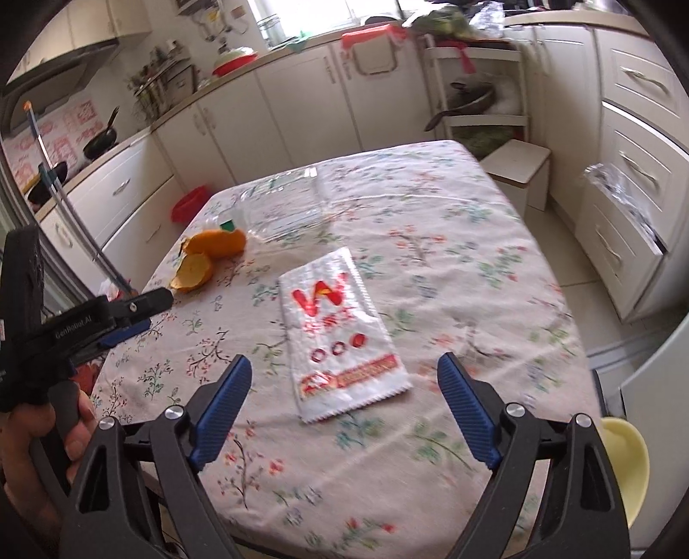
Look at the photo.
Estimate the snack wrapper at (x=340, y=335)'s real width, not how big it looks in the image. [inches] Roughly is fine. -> 3 in.
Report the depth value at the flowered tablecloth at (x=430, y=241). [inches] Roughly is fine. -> 9 in.
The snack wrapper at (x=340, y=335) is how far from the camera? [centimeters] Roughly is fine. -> 18 cm.
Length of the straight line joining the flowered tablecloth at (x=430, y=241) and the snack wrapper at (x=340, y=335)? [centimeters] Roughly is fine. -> 12 cm.
